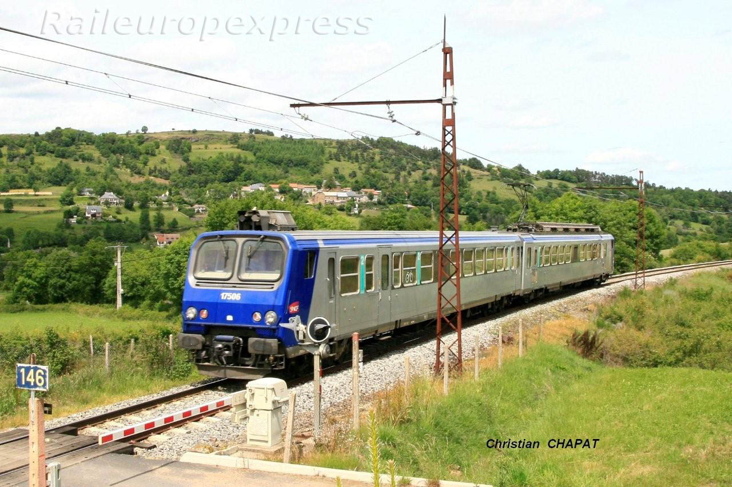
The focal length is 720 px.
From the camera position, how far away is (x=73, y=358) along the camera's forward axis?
19.2 meters

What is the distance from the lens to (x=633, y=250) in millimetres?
74375

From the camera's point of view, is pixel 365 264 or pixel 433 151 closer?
pixel 365 264

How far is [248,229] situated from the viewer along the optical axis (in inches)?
577

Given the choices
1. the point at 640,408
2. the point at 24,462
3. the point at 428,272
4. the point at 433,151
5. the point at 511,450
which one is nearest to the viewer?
the point at 24,462

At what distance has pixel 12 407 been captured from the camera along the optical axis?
1198 centimetres

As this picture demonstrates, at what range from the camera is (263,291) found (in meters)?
13.1

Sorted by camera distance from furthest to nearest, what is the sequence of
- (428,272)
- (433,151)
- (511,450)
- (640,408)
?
(433,151) > (428,272) > (640,408) > (511,450)

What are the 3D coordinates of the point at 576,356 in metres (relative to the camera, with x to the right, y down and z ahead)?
(5.81, 3.12, 19.89)

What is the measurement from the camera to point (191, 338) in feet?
43.9

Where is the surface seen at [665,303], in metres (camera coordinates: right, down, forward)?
(12.94, 2.58, 31.03)

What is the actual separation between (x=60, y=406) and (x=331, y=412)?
4660 mm

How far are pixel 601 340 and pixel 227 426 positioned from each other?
15108 mm

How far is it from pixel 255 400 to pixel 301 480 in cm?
178

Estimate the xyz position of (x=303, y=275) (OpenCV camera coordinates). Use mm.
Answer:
(-1166, 591, 13391)

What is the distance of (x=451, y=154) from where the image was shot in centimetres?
1434

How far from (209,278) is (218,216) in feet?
187

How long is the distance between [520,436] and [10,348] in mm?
19257

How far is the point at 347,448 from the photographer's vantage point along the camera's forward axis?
9086mm

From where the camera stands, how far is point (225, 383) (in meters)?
13.7

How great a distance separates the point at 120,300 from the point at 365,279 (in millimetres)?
63541

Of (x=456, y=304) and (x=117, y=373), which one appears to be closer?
(x=117, y=373)

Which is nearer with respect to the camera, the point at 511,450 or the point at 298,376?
the point at 511,450
